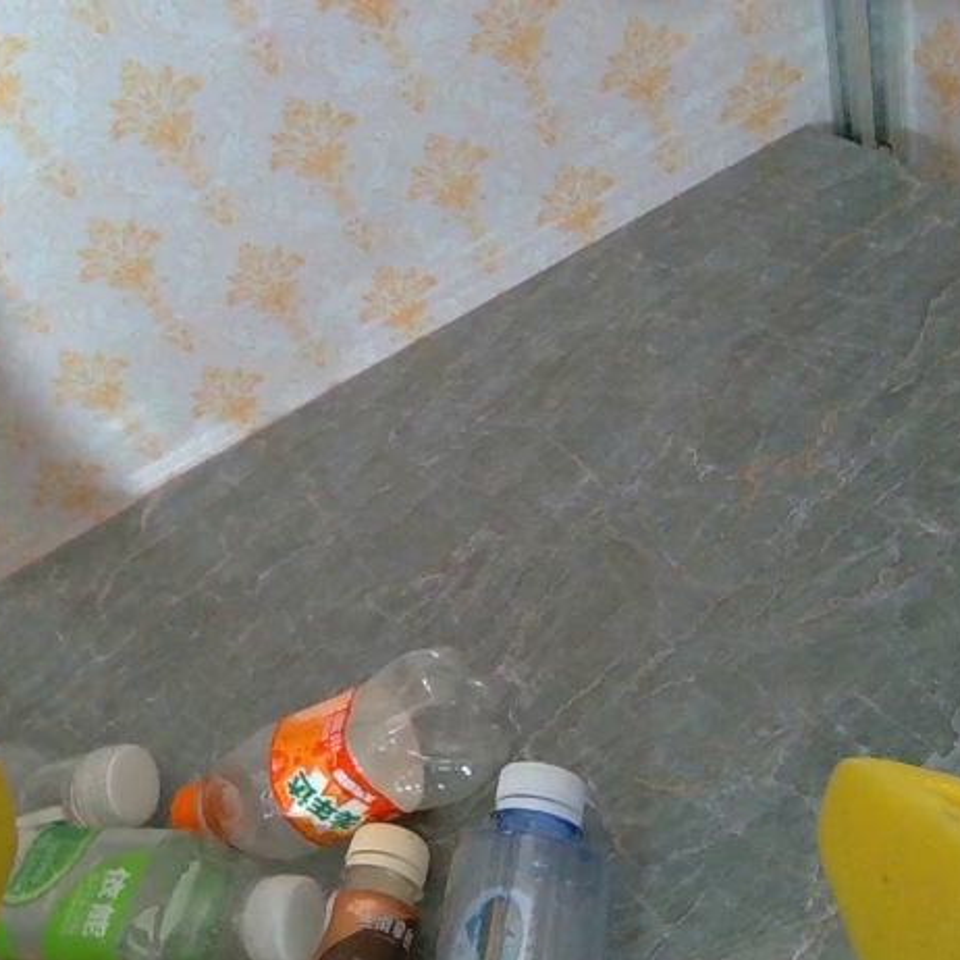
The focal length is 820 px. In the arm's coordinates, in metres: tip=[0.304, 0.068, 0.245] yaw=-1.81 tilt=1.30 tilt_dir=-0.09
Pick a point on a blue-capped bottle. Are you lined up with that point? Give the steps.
Blue-capped bottle: at (520, 892)
Spot straight below the gripper: below the picture
Error right in the picture ≈ -0.056 m
Error up in the picture ≈ 0.060 m
Picture right, in the arm's axes = (cos(yaw), sin(yaw)) = (cos(-1.81), sin(-1.81)) = (-0.237, -0.972)
Picture up, in the arm's axes = (-sin(yaw), cos(yaw)) = (0.972, -0.237)
Move = error right × picture right + error up × picture up = -0.056 × (-0.237, -0.972) + 0.060 × (0.972, -0.237) = (0.072, 0.040) m
New position = tip + move = (0.304, 0.068) + (0.072, 0.040) = (0.376, 0.108) m
Distance to move = √(0.072² + 0.040²) = 0.082 m
Lined up (within 0.02 m)? 0.082 ≥ 0.02, so no
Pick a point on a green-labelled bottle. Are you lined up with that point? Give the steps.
Green-labelled bottle: at (125, 915)
Spot straight below the gripper: below the picture
Error right in the picture ≈ -0.209 m
Error up in the picture ≈ 0.069 m
Picture right, in the arm's axes = (cos(yaw), sin(yaw)) = (cos(-1.81), sin(-1.81)) = (-0.237, -0.972)
Picture up, in the arm's axes = (-sin(yaw), cos(yaw)) = (0.972, -0.237)
Move = error right × picture right + error up × picture up = -0.209 × (-0.237, -0.972) + 0.069 × (0.972, -0.237) = (0.117, 0.187) m
New position = tip + move = (0.304, 0.068) + (0.117, 0.187) = (0.421, 0.255) m
Distance to move = √(0.117² + 0.187²) = 0.221 m
Lined up (within 0.02 m)? 0.221 ≥ 0.02, so no
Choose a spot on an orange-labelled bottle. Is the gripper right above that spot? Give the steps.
Orange-labelled bottle: at (364, 759)
Spot straight below the gripper: below the picture
Error right in the picture ≈ -0.108 m
Error up in the picture ≈ 0.113 m
Picture right, in the arm's axes = (cos(yaw), sin(yaw)) = (cos(-1.81), sin(-1.81)) = (-0.237, -0.972)
Picture up, in the arm's axes = (-sin(yaw), cos(yaw)) = (0.972, -0.237)
Move = error right × picture right + error up × picture up = -0.108 × (-0.237, -0.972) + 0.113 × (0.972, -0.237) = (0.135, 0.078) m
New position = tip + move = (0.304, 0.068) + (0.135, 0.078) = (0.439, 0.146) m
Distance to move = √(0.135² + 0.078²) = 0.156 m
Lined up (within 0.02 m)? 0.156 ≥ 0.02, so no
